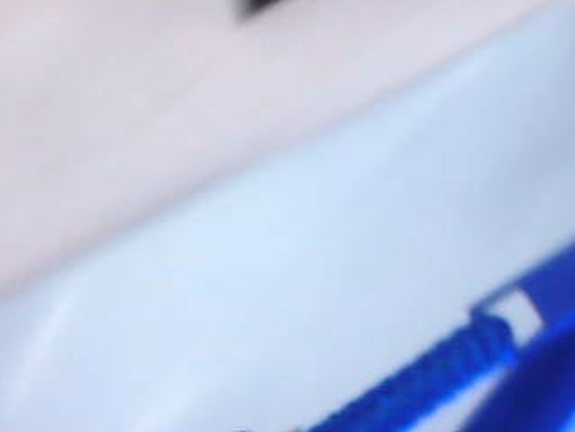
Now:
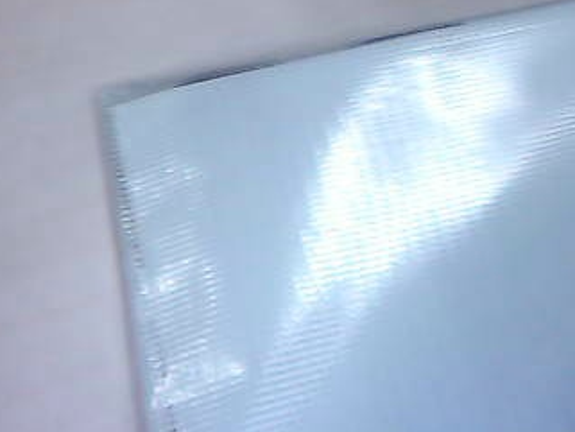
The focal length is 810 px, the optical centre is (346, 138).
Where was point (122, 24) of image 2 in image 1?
[76, 196]
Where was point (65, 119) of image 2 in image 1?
[41, 304]
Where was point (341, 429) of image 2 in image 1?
out of view
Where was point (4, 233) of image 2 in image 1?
out of view
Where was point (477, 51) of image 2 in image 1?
[425, 88]
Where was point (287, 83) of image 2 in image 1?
[240, 193]
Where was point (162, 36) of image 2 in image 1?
[114, 194]
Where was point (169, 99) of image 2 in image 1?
[132, 251]
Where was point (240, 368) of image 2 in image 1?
out of view
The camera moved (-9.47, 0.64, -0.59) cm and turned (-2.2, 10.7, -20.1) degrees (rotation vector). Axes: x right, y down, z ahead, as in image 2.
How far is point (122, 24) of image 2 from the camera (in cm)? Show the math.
Same point in image 1: (76, 196)
Lens distortion: small
Corrected for the turn = (76, 196) rotated by (2.2, -10.7, 20.1) degrees = (-101, 37)
Shift in x = -101 - 122 = -223 px
Pixels from centre = -101 - 346 = -447 px
Depth = (focal length · move right - pixels from centre · move ahead) / shift = (810 · (-9.47) - (-447) · (-0.59)) / (-223) = (-7670.7 - 263.73) / (-223) = -7934.43 / (-223) = 35.6 cm
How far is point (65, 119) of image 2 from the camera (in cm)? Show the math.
Same point in image 1: (41, 304)
Lens distortion: small
Corrected for the turn = (41, 304) rotated by (2.2, -10.7, 20.1) degrees = (-181, 134)
Shift in x = -181 - 65 = -246 px
Pixels from centre = -181 - 346 = -527 px
Depth = (focal length · move right - pixels from centre · move ahead) / shift = (810 · (-9.47) - (-527) · (-0.59)) / (-246) = (-7670.7 - 310.93) / (-246) = -7981.63 / (-246) = 32.4 cm
